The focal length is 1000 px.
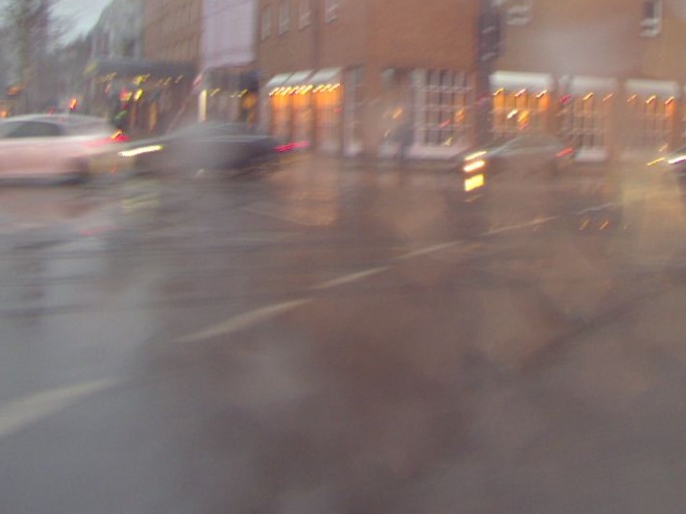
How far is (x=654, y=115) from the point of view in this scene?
48.4 meters

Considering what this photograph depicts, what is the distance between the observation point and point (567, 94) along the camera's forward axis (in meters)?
40.9

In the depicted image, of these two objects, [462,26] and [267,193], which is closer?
[267,193]

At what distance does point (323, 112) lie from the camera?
46.9 m

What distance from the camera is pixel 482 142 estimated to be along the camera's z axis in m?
35.9

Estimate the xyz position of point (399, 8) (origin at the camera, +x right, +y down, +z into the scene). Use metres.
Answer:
(2.40, -10.00, 41.14)

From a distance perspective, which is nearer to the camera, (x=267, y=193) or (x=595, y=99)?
(x=267, y=193)

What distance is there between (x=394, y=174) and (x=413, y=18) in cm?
657

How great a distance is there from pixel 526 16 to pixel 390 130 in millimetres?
8085

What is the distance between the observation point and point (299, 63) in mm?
47953

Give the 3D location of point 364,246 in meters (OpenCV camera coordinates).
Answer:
(0.23, -0.11, 10.69)

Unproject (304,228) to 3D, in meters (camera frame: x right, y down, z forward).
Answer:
(-0.46, -0.34, 12.37)

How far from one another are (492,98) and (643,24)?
372 inches

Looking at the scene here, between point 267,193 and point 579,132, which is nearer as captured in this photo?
point 267,193

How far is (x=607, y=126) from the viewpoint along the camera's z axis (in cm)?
4691

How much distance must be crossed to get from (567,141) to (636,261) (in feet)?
112

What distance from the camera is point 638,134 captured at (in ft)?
165

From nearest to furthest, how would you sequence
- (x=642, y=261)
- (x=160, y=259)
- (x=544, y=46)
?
(x=160, y=259), (x=642, y=261), (x=544, y=46)

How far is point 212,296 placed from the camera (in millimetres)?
7823

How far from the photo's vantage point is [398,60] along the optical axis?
4409 cm

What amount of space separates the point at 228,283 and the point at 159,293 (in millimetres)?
653

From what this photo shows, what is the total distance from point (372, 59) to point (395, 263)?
105 feet

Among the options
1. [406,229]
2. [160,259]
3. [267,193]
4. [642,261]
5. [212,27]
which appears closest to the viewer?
[160,259]
